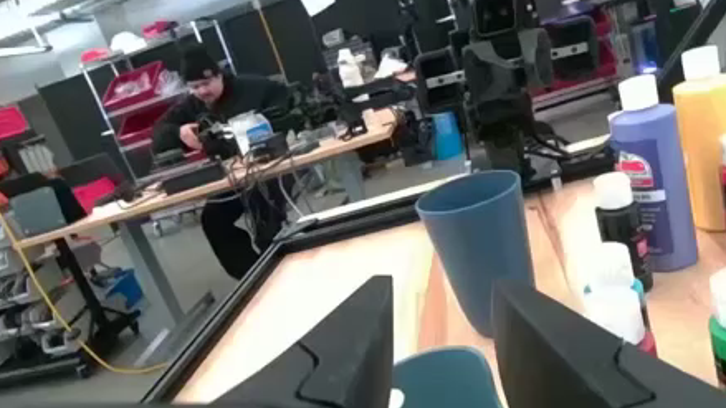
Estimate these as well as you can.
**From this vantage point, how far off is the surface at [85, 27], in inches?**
213

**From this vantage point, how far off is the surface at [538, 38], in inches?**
21

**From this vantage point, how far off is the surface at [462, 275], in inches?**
17

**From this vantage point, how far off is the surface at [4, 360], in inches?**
124

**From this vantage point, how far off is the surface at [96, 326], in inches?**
124

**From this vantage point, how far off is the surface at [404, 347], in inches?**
19

